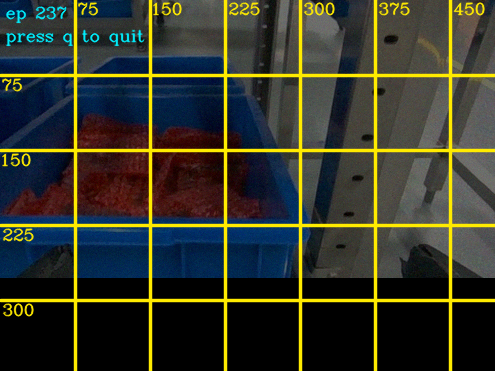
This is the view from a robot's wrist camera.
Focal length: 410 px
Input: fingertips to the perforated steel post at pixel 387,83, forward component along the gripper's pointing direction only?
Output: About 30.0 centimetres.
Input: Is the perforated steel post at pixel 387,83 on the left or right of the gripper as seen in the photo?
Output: Hmm, right.
